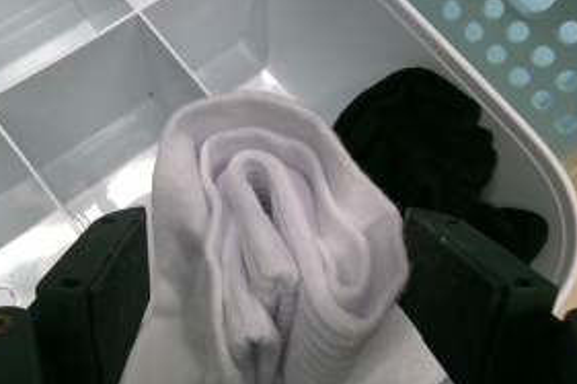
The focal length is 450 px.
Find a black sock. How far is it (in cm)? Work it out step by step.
Location: (428, 138)
Edges: (373, 86), (533, 258)
Apparent size = √((533 − 373)² + (258 − 86)²) = 235 px
True size ≈ 7.2 cm
Depth = focal length × true size ÷ apparent size = 450 × 7.2 ÷ 235 = 13.8 cm
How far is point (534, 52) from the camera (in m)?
0.19
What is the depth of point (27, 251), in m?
0.18
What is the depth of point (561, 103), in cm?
19.8
